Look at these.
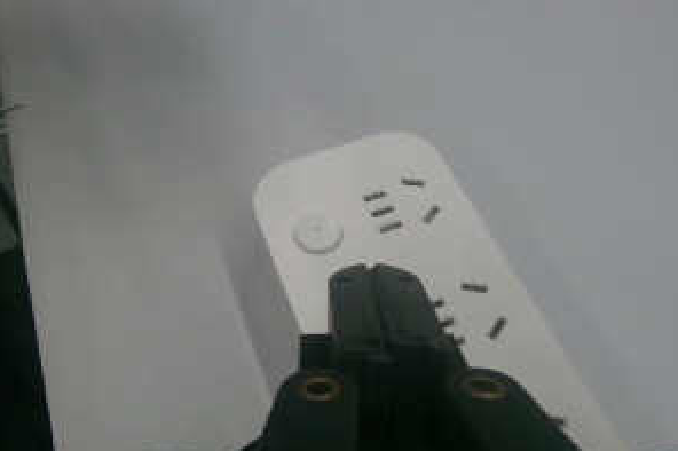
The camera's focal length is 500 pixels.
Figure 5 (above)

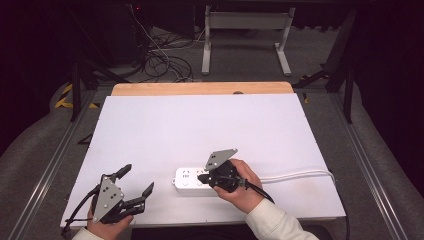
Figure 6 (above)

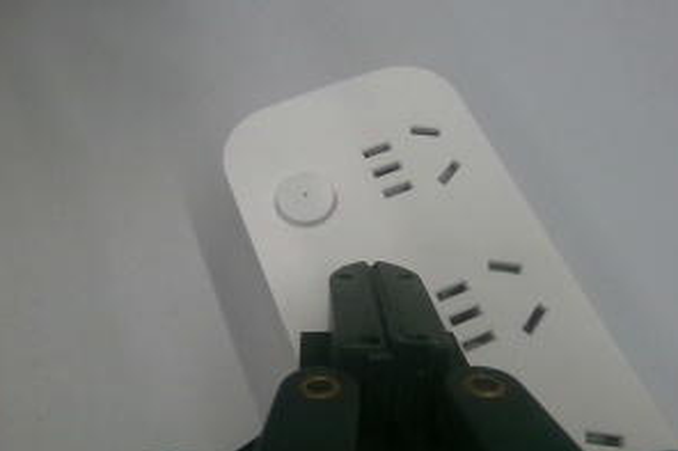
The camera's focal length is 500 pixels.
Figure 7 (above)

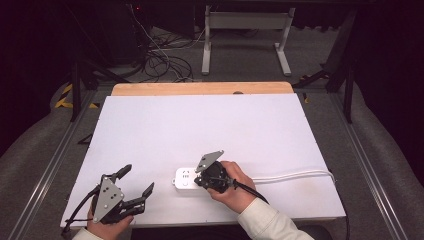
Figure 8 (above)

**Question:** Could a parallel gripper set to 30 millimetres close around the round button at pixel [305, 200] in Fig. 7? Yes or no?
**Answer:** yes

